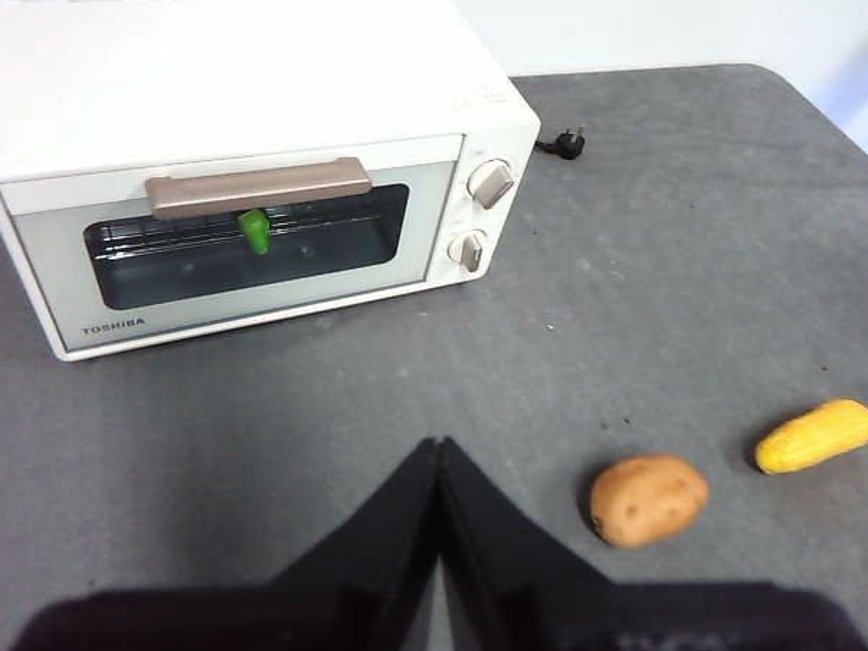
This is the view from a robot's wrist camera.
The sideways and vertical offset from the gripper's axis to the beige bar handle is 11.1 cm left and 1.0 cm up.
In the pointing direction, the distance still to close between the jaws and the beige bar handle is 29.8 cm.
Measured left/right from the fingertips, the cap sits 13.3 cm left.
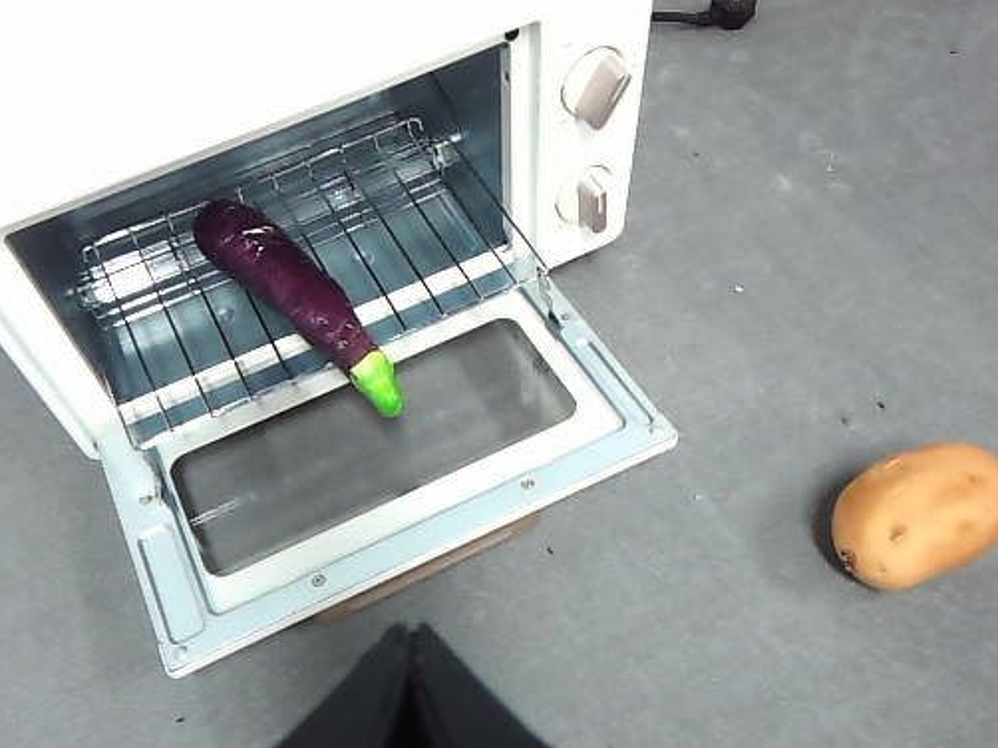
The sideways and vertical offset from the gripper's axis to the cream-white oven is 8.1 cm left and 8.9 cm up.
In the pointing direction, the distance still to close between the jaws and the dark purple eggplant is 37.0 cm.
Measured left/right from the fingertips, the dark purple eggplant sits 6.4 cm left.
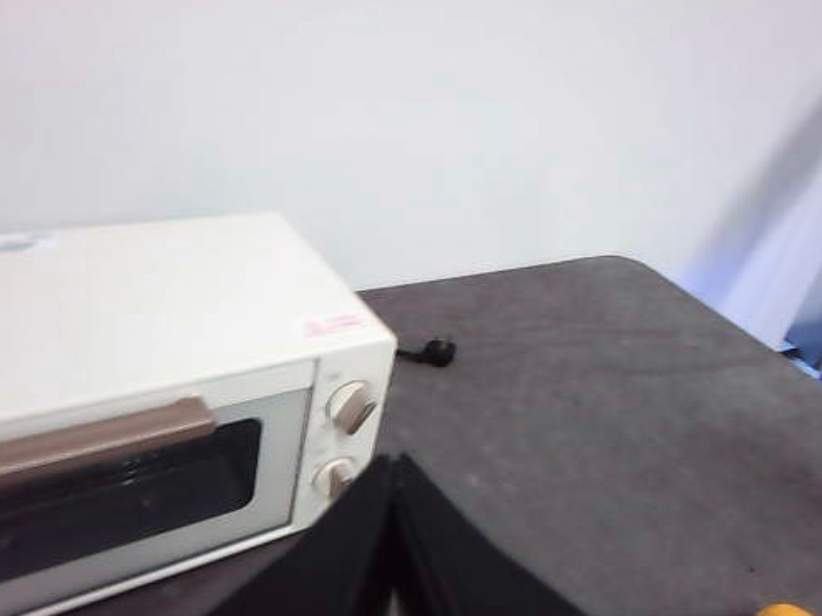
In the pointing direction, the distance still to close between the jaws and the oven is 27.7 cm.
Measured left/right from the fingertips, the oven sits 16.7 cm left.
